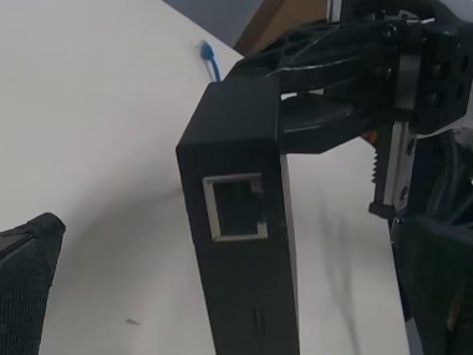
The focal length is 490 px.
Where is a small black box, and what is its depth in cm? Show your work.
Location: (233, 167)
Endpoints: (191, 230), (288, 220)
Size in the image = sqrt((288 - 191)^2 + (230 - 220)^2) = 98 px
Actual size: about 2.0 cm
Distance = focal length * actual size / size in the image = 490 * 2.0 / 98 = 10.0 cm
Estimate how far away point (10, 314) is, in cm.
7.5
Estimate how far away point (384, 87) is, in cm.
16.6
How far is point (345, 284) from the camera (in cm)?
34.3
